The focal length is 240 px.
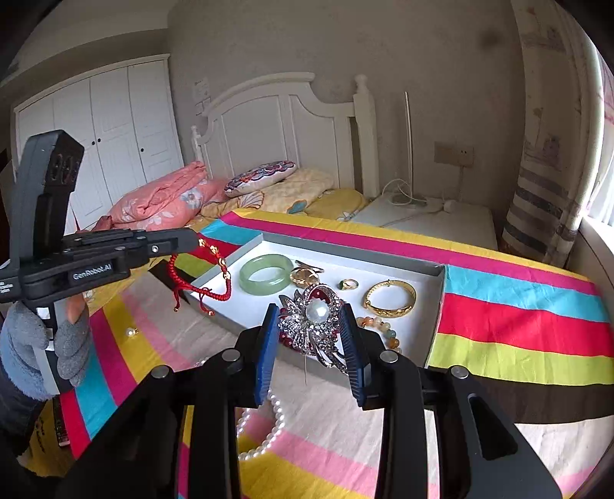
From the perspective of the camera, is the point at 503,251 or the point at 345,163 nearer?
the point at 503,251

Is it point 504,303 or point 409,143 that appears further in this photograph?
point 409,143

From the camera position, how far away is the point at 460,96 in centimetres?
63.0

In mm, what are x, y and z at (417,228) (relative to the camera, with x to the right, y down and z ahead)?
(349, -82, 701)

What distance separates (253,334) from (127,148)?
239.2 centimetres

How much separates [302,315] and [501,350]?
0.211 metres

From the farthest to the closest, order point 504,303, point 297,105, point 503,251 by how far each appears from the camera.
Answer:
1. point 297,105
2. point 503,251
3. point 504,303

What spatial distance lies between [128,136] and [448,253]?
96.31 inches

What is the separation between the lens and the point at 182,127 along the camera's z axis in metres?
1.801

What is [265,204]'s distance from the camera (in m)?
0.923

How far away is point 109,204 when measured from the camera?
1.533 m

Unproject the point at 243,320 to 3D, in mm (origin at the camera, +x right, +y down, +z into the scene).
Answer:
(-77, 79, 266)

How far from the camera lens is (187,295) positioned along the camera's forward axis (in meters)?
0.275

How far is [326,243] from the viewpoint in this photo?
338 mm

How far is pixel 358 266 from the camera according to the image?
1.043ft

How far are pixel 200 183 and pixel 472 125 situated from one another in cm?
138.0

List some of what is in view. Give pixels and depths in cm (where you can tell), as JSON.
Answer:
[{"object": "bright striped cloth", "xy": [518, 319]}, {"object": "white tray", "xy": [345, 251], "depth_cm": 32.3}, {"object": "single pearl earring", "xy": [131, 332], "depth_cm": 25.0}, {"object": "pearl necklace", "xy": [269, 430]}]

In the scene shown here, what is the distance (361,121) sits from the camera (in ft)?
2.960
